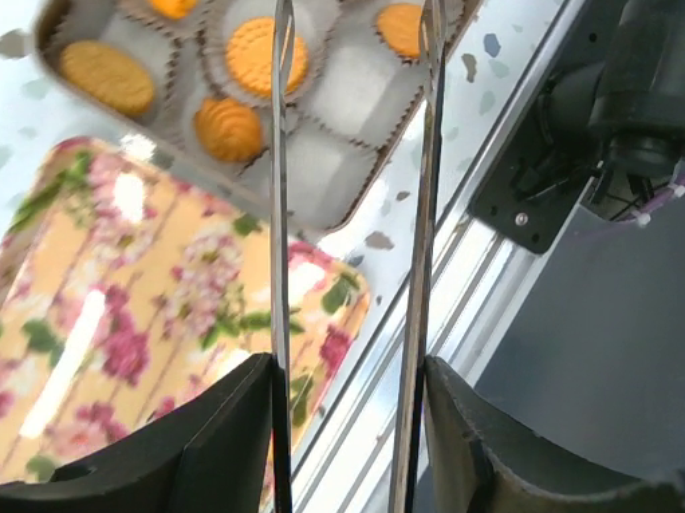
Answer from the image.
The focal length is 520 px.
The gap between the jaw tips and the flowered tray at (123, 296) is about 23cm.
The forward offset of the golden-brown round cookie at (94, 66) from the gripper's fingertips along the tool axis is 19cm.
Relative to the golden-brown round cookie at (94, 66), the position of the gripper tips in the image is lower.
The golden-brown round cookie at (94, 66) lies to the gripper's left.
